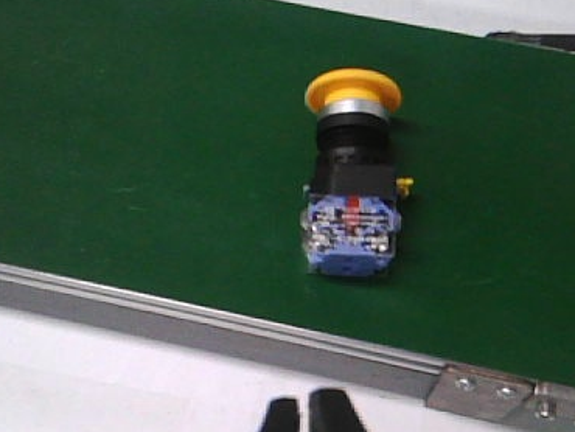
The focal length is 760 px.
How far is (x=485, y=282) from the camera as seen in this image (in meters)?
0.292

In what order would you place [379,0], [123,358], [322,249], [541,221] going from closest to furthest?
[322,249], [541,221], [123,358], [379,0]

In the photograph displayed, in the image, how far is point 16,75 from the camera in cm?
33.3

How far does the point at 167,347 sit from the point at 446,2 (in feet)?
0.802

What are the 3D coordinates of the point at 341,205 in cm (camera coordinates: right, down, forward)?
(1.9, -0.4, 27.8)

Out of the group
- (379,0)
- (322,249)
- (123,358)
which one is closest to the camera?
(322,249)

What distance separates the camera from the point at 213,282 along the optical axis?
0.294 metres

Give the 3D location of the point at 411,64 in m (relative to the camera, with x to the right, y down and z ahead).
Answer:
(0.053, -0.065, 0.332)

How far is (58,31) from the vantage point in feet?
1.122

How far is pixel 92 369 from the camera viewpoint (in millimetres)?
350

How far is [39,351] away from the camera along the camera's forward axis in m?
0.354

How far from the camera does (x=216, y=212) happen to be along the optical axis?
0.306 meters

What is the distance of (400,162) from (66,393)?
0.181 metres

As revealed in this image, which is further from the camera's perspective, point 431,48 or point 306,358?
point 431,48

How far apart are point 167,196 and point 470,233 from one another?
12.2cm

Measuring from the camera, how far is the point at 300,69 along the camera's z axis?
332 millimetres

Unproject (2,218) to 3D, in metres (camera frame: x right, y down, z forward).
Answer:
(-0.113, 0.001, 0.306)

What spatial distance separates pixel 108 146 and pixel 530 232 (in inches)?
6.85

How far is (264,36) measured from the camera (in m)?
0.340

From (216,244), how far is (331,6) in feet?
0.631

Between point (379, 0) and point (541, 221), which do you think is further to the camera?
point (379, 0)

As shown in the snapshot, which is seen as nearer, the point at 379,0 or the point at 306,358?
the point at 306,358

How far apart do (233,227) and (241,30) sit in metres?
0.094
